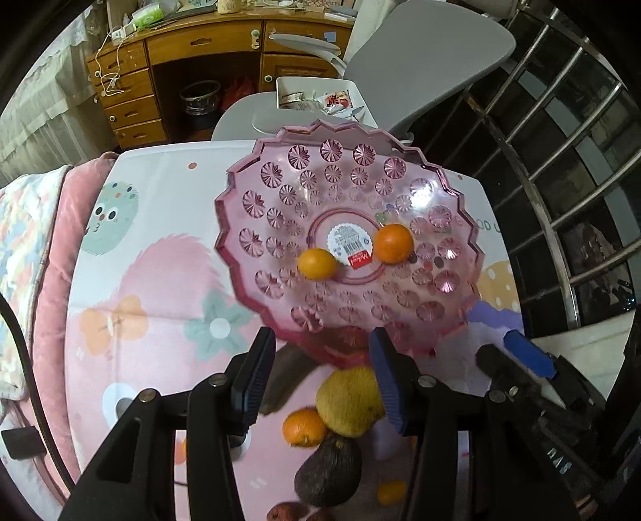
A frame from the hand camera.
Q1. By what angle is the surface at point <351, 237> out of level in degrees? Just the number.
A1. 3

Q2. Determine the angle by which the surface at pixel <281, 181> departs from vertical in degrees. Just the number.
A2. 47

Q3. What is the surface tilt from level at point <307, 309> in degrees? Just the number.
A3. 44

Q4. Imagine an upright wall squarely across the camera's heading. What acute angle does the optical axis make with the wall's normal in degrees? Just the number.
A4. 65

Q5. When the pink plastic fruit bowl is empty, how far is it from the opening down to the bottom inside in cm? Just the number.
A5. 6.7

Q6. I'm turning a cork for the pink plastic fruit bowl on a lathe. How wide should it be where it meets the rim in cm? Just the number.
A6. 25.3

